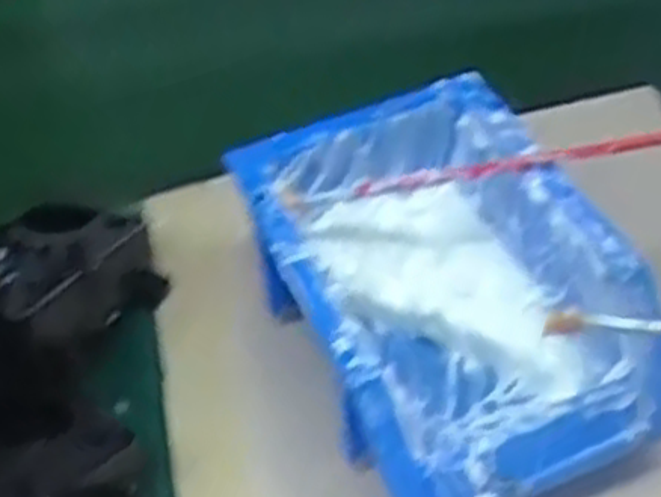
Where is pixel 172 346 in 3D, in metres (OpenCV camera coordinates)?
(-0.072, 0.045, 0.485)

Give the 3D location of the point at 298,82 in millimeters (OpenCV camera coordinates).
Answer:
(-29, -149, 950)

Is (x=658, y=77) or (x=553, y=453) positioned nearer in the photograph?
(x=553, y=453)

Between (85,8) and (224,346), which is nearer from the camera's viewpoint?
(224,346)

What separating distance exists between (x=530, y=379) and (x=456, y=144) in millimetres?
113

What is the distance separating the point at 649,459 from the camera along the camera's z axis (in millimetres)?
411

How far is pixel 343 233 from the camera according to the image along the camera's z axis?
18.93 inches

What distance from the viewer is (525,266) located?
45.3 cm

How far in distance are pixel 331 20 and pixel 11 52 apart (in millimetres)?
264

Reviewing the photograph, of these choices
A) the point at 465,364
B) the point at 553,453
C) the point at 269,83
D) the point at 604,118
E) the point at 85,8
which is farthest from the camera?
the point at 269,83

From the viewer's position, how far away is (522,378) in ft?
1.437

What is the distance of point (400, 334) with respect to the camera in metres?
0.466

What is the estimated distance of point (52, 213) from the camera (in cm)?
49.5

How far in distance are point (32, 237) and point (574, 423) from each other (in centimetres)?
25.2

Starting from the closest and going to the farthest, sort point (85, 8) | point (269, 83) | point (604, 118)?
point (604, 118) → point (85, 8) → point (269, 83)

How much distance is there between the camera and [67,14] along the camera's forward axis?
0.860 m

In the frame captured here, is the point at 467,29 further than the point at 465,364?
Yes

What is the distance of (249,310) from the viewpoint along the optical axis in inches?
19.02

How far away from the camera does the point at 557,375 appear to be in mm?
428

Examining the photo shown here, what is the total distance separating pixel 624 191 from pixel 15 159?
22.05 inches

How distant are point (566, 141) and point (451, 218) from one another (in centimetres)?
13.3

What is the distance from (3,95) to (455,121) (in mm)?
505

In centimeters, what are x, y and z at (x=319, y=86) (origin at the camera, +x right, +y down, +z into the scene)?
(-1.0, -14.4, 93.9)
